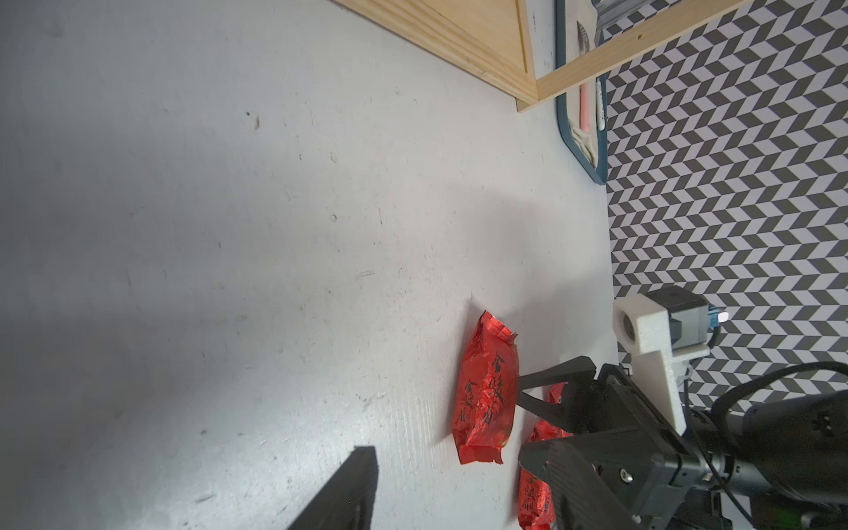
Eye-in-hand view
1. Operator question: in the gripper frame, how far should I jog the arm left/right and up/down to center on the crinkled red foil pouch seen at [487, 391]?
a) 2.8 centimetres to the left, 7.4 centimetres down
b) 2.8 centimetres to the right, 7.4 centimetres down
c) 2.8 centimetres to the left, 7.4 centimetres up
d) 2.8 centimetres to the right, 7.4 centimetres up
b)
